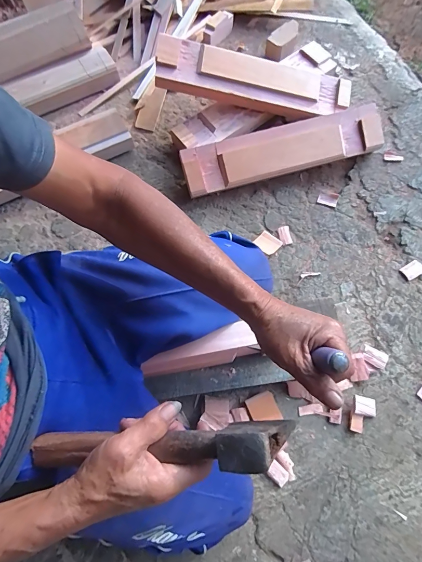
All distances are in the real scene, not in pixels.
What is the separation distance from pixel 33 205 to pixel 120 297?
552 mm

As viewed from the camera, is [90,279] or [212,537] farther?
[212,537]

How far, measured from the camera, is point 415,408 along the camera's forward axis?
2.148 ft

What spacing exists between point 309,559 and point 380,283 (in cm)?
55.8

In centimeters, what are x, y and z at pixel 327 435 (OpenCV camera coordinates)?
(23.0, 30.4, 64.0)

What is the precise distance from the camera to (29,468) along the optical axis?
361 mm

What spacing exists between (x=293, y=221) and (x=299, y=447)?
505 mm

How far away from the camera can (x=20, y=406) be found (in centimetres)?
32.9

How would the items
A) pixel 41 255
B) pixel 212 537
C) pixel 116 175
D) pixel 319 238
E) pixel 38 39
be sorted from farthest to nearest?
pixel 38 39 → pixel 319 238 → pixel 212 537 → pixel 41 255 → pixel 116 175

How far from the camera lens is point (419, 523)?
1.928 ft

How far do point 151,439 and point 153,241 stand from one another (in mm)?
205

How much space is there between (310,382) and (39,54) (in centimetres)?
108.0

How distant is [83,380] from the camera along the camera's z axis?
1.348 ft

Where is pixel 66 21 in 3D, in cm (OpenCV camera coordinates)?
(-39.2, -70.2, 87.9)

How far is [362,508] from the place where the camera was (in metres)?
0.60

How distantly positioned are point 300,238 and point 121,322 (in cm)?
50.2

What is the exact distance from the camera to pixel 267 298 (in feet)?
1.20

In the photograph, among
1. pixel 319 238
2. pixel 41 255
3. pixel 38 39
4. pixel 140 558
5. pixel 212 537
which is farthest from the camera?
pixel 38 39

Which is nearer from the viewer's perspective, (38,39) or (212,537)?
(212,537)

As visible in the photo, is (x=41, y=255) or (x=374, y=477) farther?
(x=374, y=477)

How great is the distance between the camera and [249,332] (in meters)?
0.54

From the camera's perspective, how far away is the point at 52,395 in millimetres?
364

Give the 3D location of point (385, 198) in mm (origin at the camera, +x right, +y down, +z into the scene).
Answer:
(441, -208, 818)
